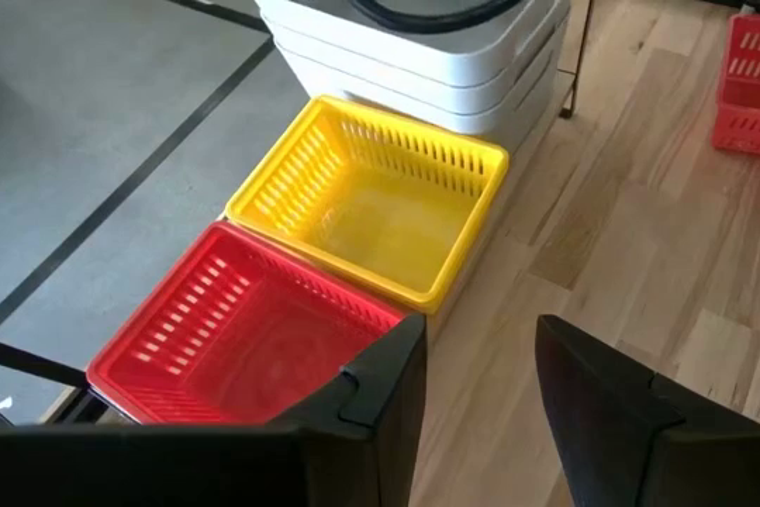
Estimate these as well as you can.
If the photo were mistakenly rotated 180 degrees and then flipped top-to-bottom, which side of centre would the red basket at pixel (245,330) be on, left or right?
Right.
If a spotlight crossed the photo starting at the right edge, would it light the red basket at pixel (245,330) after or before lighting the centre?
After.
